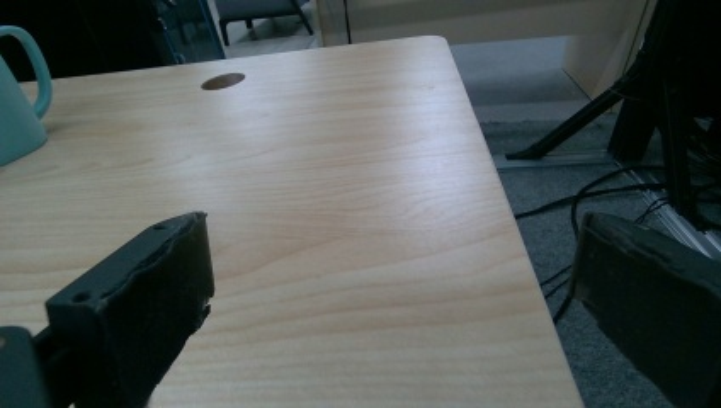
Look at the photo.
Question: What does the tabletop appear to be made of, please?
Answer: Wood or wood-look laminate

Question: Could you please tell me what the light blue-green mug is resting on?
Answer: The table

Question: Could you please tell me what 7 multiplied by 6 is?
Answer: 7 multiplied by 6 is 42.

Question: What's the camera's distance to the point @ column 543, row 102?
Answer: 1.661 m

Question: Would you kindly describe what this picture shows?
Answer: A robot gripper's dark jaws are over a light wood-grain table with a teal mug at the left edge, and black cables and a black stand are on the floor to the right.

